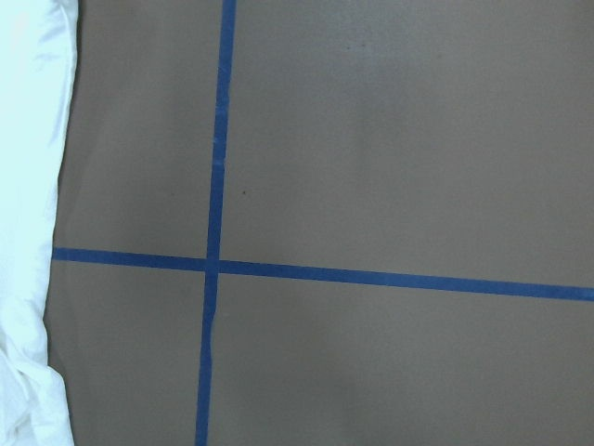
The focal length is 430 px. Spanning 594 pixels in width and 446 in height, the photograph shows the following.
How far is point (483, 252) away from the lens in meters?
0.32

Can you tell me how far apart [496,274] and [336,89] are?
0.18 m

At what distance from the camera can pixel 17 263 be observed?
1.056 ft

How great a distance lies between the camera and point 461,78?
1.015 ft

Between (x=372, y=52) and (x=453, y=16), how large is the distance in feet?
0.20

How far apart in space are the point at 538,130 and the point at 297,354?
242 millimetres

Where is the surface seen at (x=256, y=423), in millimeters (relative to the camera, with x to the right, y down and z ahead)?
(-32, 155, 331)

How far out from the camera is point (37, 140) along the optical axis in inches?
12.42

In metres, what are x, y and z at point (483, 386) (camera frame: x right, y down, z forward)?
(0.139, 0.123, 0.322)

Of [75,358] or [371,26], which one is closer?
[371,26]

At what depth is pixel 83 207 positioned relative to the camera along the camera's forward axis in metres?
0.33

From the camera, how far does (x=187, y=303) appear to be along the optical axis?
0.33 metres

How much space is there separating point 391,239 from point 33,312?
27.3 centimetres

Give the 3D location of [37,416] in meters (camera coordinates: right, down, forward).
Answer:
(-0.202, 0.151, 0.330)

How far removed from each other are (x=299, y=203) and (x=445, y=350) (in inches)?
6.14

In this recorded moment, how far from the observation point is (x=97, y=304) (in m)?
0.33

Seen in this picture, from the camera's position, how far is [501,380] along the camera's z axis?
321 millimetres

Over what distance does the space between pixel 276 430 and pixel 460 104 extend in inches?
11.06

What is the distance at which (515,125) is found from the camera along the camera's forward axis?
1.016ft
